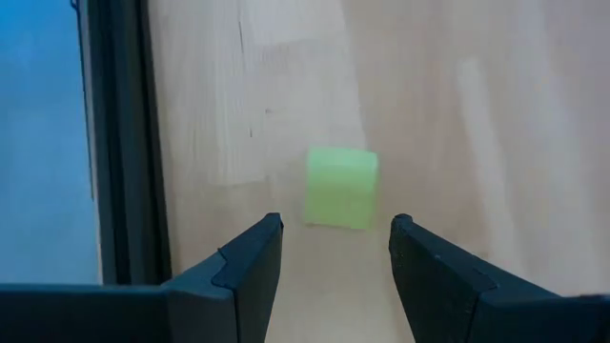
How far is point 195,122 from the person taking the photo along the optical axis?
157mm

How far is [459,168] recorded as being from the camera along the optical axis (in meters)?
0.142

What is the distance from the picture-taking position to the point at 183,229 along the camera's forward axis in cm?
15.1

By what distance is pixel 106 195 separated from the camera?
0.457ft

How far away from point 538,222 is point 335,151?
96 mm

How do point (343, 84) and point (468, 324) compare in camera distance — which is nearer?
point (468, 324)

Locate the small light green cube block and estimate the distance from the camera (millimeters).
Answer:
(340, 187), 144 millimeters

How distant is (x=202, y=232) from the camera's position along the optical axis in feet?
0.493

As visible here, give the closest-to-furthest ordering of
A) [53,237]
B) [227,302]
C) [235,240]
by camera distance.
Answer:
[227,302] < [235,240] < [53,237]

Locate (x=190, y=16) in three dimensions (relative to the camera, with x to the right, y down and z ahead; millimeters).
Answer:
(-63, -85, 164)

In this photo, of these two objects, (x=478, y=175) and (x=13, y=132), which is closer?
(x=478, y=175)

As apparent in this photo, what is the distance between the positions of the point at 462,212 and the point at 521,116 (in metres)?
0.053

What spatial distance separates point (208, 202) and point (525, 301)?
133 millimetres

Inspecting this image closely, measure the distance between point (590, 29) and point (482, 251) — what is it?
4.56 inches

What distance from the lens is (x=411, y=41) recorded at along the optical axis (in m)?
0.151

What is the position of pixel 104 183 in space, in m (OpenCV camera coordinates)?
(-0.093, 0.004, 0.140)

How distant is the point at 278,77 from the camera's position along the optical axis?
15.6 cm

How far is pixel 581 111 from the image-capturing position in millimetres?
139
